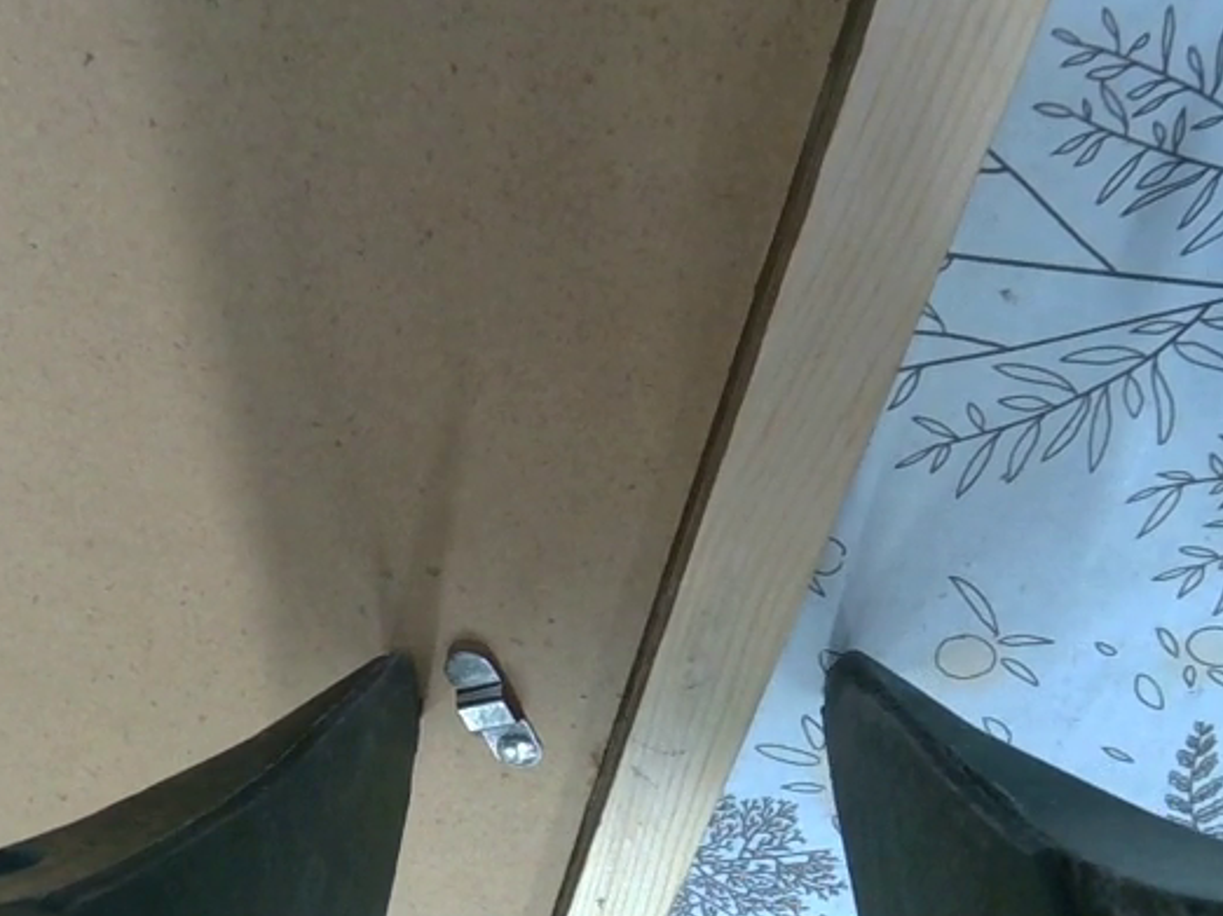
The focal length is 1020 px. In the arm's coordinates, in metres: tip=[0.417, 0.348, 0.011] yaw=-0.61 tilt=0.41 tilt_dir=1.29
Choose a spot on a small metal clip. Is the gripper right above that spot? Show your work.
Small metal clip: at (486, 703)
Going straight down, the gripper lands at: (617, 674)
Error right in the picture: about -0.019 m
Error up in the picture: about -0.005 m
Picture right, in the arm's axes = (cos(yaw), sin(yaw)) = (cos(-0.61), sin(-0.61)) = (0.820, -0.573)
Picture up, in the arm's axes = (-sin(yaw), cos(yaw)) = (0.573, 0.820)
Move = error right * picture right + error up * picture up = -0.019 * (0.820, -0.573) + (-0.005) * (0.573, 0.820) = (-0.018, 0.007) m
Goal = tip + move = (0.417, 0.348) + (-0.018, 0.007) = (0.399, 0.355) m
Length of the move = sqrt((-0.018)^2 + 0.007^2) = 0.019 m
Lined up (within 0.02 m)? 0.019 < 0.02, so yes
